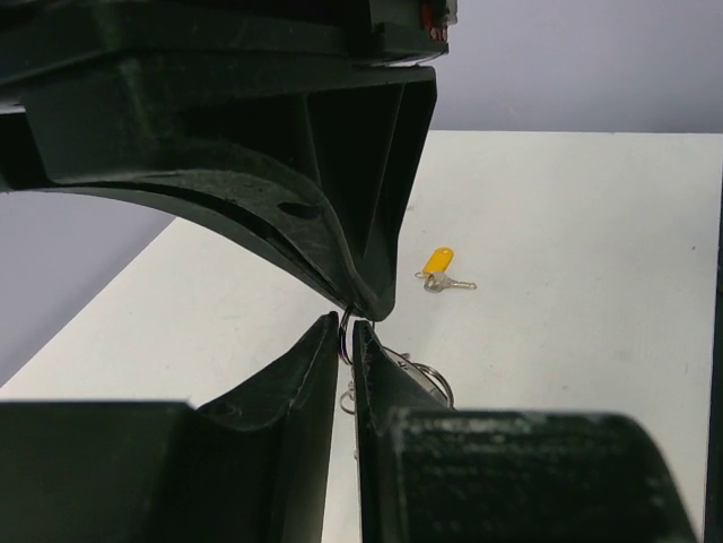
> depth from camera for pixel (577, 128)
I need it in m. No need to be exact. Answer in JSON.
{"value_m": 0.62}
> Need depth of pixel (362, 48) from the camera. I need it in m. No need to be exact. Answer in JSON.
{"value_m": 0.08}
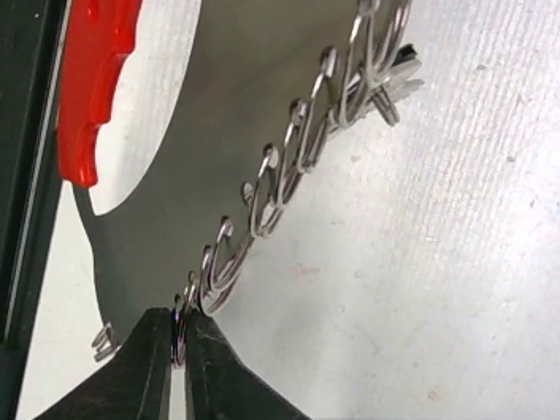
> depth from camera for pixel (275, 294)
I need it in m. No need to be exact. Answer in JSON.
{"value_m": 0.29}
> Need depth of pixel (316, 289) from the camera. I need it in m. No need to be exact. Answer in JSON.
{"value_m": 0.28}
